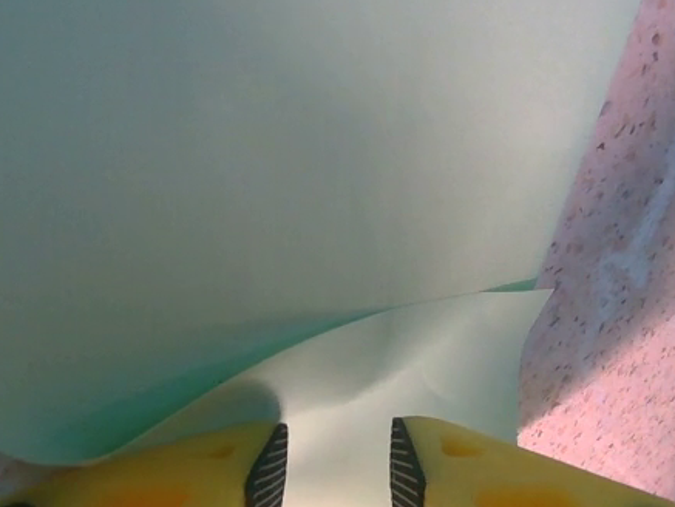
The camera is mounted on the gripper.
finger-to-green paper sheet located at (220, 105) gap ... 2 inches.
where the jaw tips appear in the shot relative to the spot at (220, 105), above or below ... Below.
